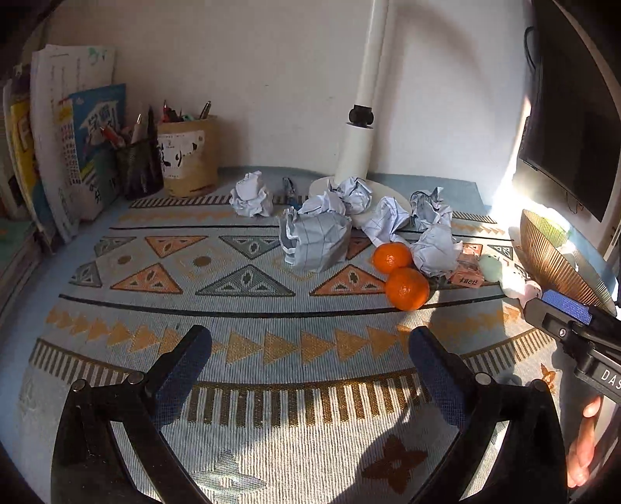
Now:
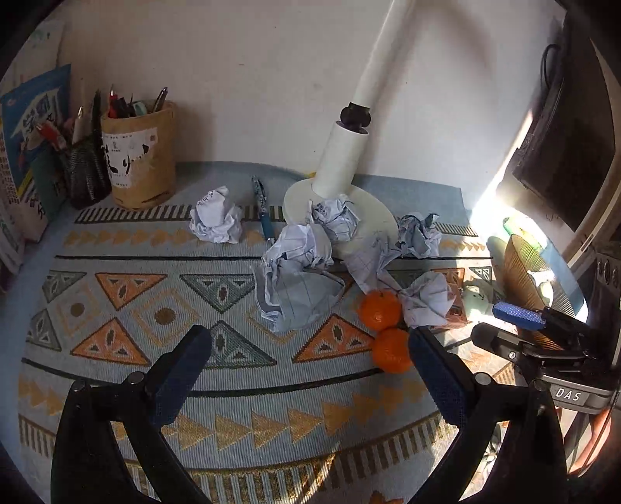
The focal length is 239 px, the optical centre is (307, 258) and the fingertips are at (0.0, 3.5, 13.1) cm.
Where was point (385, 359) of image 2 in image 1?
[398, 296]
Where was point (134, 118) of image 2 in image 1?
[185, 122]
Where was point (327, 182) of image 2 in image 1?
[344, 174]
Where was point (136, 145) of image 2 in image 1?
[187, 142]
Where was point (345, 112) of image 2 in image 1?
[352, 114]
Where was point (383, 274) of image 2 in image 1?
[397, 238]
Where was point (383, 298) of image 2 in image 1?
[393, 245]
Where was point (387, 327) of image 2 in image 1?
[398, 266]
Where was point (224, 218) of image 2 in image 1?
[258, 192]
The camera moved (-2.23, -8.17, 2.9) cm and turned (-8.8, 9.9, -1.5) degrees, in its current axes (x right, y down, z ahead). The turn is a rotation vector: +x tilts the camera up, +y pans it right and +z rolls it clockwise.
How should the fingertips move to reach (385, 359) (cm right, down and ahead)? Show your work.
In image 1: (398, 296)
Lens distortion: too large to triangulate
Depth ≈ 17.1 cm
Right of the camera ≈ 6.2 cm
Down from the camera ≈ 8.0 cm
From the fingertips = (right, down, depth) − fingertips = (6.2, 8.0, 17.1) − (0.0, 3.5, 13.1) = (6.2, 4.5, 4.0) cm
Would the fingertips close on that exact spot? no
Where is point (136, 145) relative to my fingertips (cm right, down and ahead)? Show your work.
In image 1: (187, 142)
Lens distortion: large, but it mostly cancels out here
Without the rotation = (187, 142) rotated by (8.8, -9.9, 1.5) degrees = (118, 70)
Shift in y = 70 − 145 = -75 px
Pixels from centre = 70 − 258 = -188 px
Depth = (focal length × move down − pixels from centre × move ahead) ÷ shift = (239 × (-8.17) − (-188) × 2.9) ÷ (-75) = (-1952.63 − (-545.2)) ÷ (-75) = -1407.43 ÷ (-75) = 18.8 cm
Right of the camera ≈ -18.6 cm
Down from the camera ≈ -12.4 cm
From the fingertips = (right, down, depth) − fingertips = (-18.6, -12.4, 18.8) − (0.0, 3.5, 13.1) = (-18.6, -15.9, 5.7) cm
Would the fingertips close on that exact spot? no
